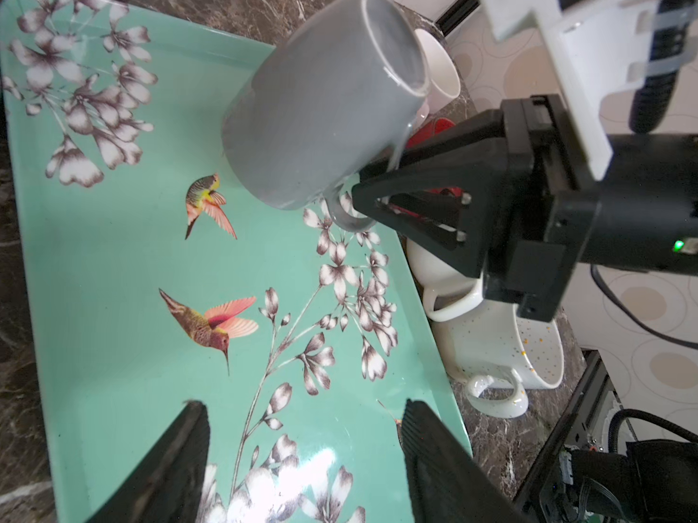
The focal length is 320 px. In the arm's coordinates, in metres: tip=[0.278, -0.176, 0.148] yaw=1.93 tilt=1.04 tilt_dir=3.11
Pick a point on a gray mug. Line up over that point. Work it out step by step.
Gray mug: pixel (313, 104)
Where the gripper would land: (185, 409)
Error right in the image ~ 0.007 m
Error up in the image ~ 0.126 m
Image right, in the arm's axes = (cos(yaw), sin(yaw)) = (cos(1.93), sin(1.93)) = (-0.352, 0.936)
Image up, in the arm's axes = (-sin(yaw), cos(yaw)) = (-0.936, -0.352)
Move = error right * image right + error up * image up = 0.007 * (-0.352, 0.936) + 0.126 * (-0.936, -0.352) = (-0.120, -0.038) m
Goal = tip + move = (0.278, -0.176) + (-0.120, -0.038) = (0.158, -0.214) m
Length of the move = sqrt((-0.120)**2 + (-0.038)**2) = 0.126 m
Lined up already (within 0.02 m)? 0.126 >= 0.02, so no
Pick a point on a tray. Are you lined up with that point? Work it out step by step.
Tray: pixel (101, 272)
Where the gripper would land: (185, 409)
Error right in the image ~ -0.062 m
Error up in the image ~ 0.070 m
Image right, in the arm's axes = (cos(yaw), sin(yaw)) = (cos(1.93), sin(1.93)) = (-0.352, 0.936)
Image up, in the arm's axes = (-sin(yaw), cos(yaw)) = (-0.936, -0.352)
Move = error right * image right + error up * image up = -0.062 * (-0.352, 0.936) + 0.070 * (-0.936, -0.352) = (-0.044, -0.083) m
Goal = tip + move = (0.278, -0.176) + (-0.044, -0.083) = (0.234, -0.259) m
Length of the move = sqrt((-0.044)**2 + (-0.083)**2) = 0.094 m
Lined up (within 0.02 m)? 0.094 >= 0.02, so no
